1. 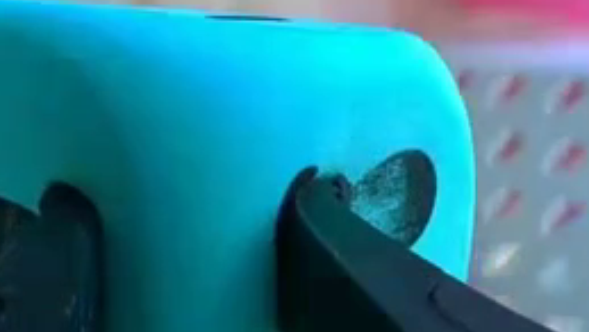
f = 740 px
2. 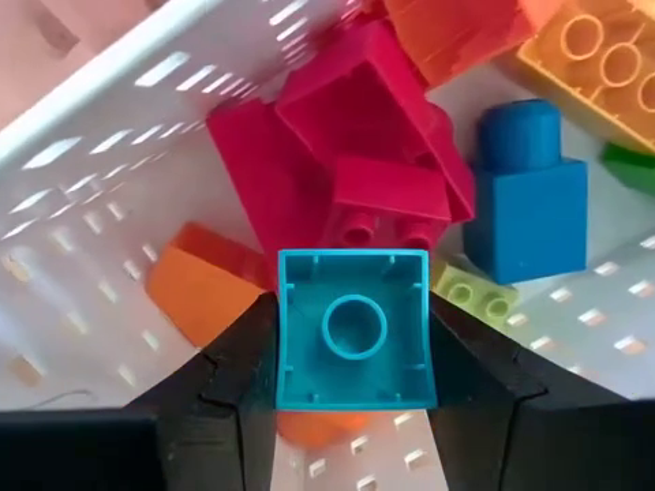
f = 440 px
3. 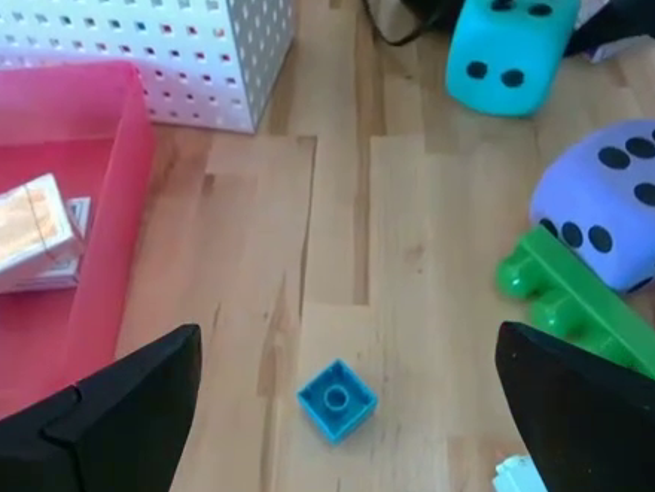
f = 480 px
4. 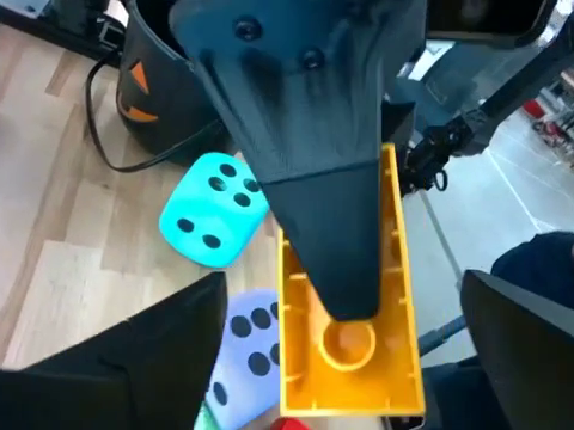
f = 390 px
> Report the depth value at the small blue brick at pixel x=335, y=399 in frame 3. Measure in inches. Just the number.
10.5
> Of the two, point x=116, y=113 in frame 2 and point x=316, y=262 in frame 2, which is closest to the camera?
point x=116, y=113 in frame 2
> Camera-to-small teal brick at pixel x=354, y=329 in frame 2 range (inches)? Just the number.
3.7
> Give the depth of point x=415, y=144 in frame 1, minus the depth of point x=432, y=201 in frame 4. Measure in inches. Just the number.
-101.1
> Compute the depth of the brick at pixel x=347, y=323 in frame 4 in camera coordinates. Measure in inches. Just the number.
3.7
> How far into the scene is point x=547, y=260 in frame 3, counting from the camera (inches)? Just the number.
11.6
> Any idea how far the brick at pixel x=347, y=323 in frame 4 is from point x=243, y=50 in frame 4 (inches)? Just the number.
2.7
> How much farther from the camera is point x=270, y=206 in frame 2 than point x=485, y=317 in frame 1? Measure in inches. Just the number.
2.7
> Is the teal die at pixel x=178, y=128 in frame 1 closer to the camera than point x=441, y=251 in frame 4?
Yep
